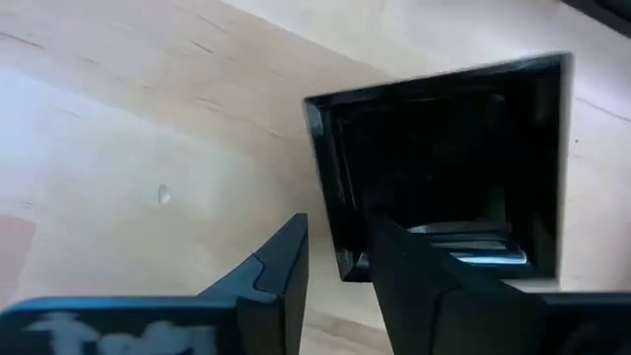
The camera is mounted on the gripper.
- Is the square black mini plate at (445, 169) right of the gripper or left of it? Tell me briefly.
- Pretty sure it's right.
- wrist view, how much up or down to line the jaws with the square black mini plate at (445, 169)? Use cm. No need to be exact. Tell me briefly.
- 2 cm up in the tool frame.
